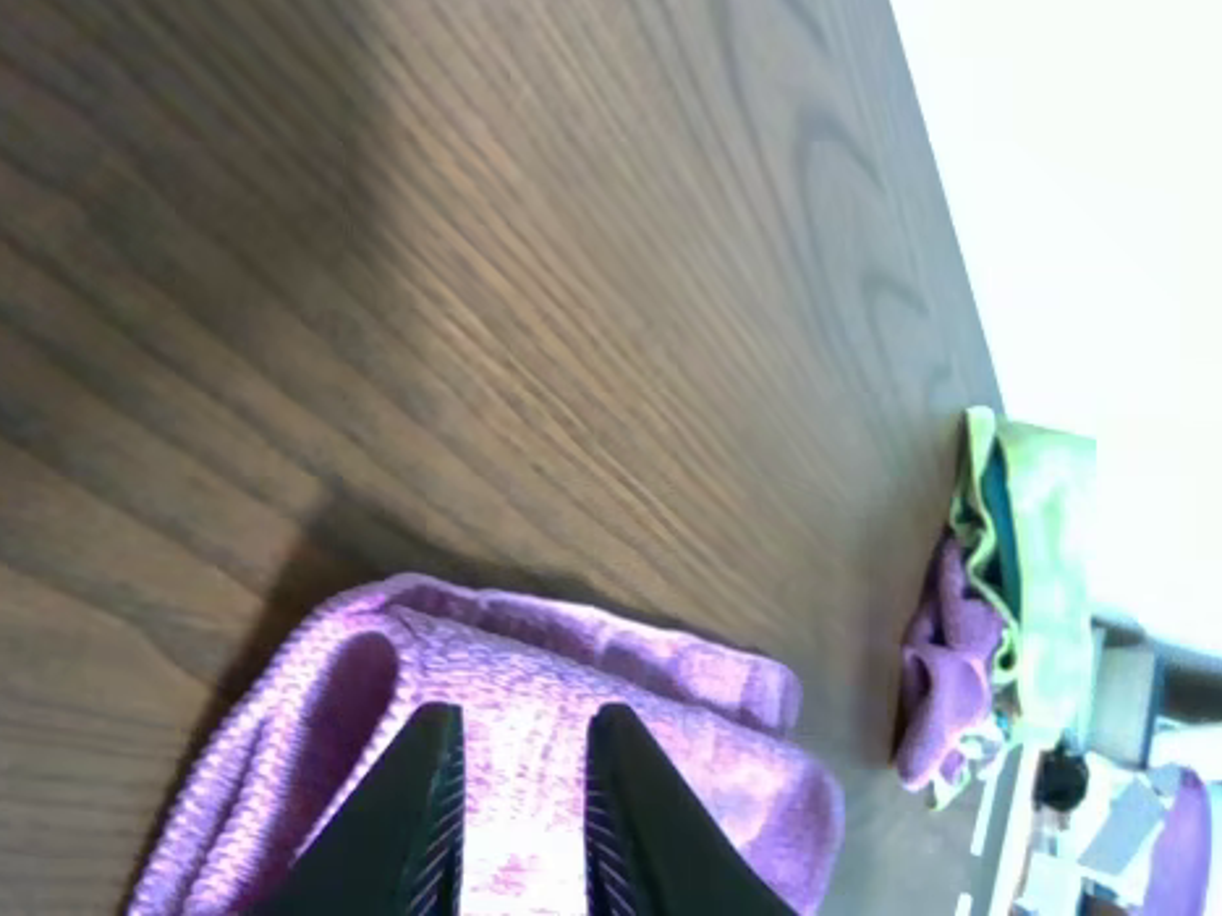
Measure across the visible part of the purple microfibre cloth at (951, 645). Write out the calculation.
True size ≈ 13.5 cm
Opposite edges: (931, 781), (963, 569)
Apparent size = √((963 - 931)² + (781 - 569)²) = 214 px
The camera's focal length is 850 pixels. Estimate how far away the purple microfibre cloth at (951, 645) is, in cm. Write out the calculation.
Depth = focal length · true size / apparent size = 850 · 13.5 / 214 = 53.6 cm
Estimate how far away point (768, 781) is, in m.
0.319
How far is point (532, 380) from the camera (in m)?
0.214
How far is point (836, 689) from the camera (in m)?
0.440
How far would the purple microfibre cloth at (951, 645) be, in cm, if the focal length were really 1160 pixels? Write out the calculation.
Depth = focal length · true size / apparent size = 1160 · 13.5 / 214 = 73.2 cm
